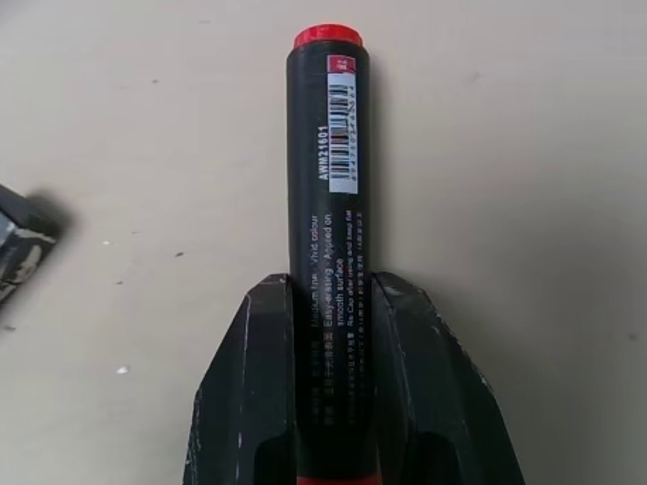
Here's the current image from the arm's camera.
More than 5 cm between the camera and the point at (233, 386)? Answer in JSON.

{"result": true}

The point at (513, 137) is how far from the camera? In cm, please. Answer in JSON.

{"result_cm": 12.5}

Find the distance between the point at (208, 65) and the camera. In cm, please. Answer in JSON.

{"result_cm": 13.1}

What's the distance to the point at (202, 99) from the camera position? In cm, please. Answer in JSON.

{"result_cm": 12.9}

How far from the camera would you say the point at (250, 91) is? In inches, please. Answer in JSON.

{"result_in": 5.1}

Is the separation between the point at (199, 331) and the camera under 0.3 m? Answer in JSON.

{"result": true}

